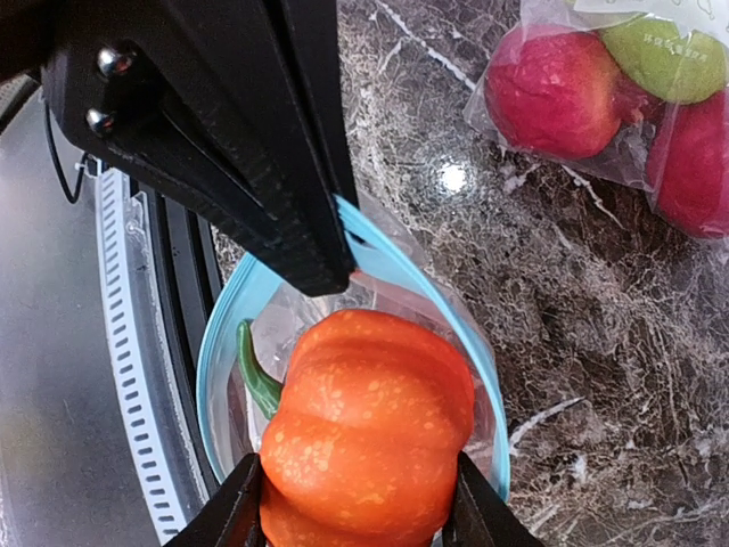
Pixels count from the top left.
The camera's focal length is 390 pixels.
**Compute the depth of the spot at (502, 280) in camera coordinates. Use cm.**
20 centimetres.

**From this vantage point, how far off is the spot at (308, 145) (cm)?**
6 centimetres.

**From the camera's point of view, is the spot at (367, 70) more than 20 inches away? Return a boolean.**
False

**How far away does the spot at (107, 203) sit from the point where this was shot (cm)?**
31 centimetres.

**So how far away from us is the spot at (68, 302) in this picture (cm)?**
30 centimetres.

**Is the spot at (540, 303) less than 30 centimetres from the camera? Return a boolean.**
True

